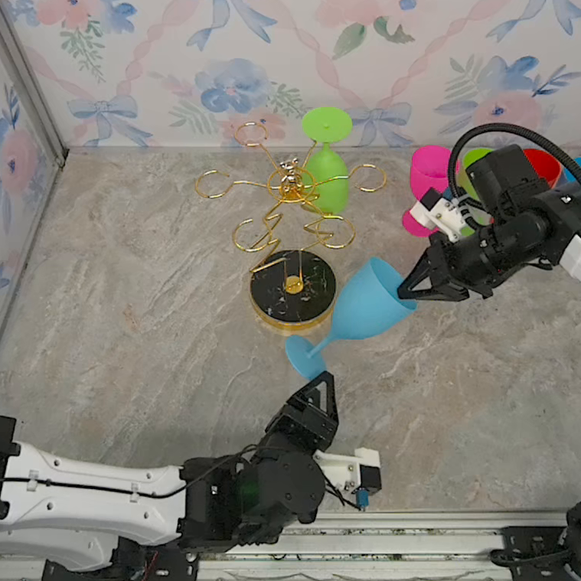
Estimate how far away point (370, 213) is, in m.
1.134
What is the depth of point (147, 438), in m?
0.861
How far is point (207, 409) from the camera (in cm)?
88.7
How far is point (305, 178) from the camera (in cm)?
79.0
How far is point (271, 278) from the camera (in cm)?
100.4
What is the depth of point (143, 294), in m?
1.016
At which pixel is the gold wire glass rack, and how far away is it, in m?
(292, 284), 0.999 m
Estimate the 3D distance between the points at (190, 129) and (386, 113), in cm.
41.9
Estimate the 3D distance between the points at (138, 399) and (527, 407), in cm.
60.9
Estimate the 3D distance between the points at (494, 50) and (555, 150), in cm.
56.9
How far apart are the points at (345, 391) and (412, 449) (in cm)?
13.0
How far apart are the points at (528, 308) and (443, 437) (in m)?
0.286
